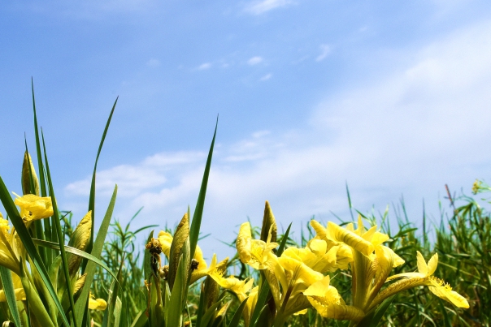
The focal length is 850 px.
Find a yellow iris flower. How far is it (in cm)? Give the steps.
Pixel: (371, 273)
Edge pixels: (315, 282), (467, 302)
Size in the image = sqrt((467 - 315)^2 + (302 - 282)^2) = 153 px
True size ≈ 6.1 cm
Depth = focal length * true size / size in the image = 850 * 6.1 / 153 = 33.9 cm
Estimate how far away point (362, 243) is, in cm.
33.1
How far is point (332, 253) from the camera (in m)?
0.354
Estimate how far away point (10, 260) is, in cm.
35.2
